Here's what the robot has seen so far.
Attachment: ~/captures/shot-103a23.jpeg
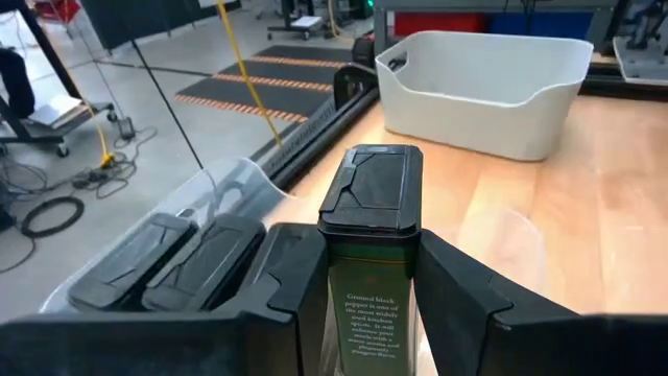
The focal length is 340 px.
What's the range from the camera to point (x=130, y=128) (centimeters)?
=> 254.9cm.
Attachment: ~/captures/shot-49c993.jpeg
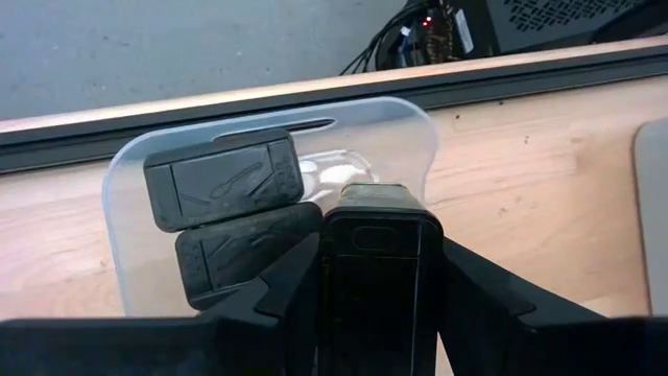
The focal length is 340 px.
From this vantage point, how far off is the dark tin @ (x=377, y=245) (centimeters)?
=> 8.1cm.
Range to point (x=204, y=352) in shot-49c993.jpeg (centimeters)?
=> 3.6cm.
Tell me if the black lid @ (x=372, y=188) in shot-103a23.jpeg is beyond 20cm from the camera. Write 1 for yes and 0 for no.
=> 0
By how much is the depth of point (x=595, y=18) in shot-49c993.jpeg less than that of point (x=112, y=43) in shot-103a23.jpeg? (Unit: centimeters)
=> 343.7cm.
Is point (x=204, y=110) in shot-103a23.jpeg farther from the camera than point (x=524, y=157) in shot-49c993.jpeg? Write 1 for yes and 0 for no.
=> 1
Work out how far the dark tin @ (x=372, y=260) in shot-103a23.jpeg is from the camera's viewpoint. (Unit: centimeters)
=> 10.0cm.
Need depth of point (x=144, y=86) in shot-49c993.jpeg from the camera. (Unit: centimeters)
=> 102.0cm.
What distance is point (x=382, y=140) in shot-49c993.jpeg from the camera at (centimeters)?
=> 22.9cm.
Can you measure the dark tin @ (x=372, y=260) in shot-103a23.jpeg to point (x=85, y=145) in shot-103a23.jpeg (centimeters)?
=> 299.7cm.
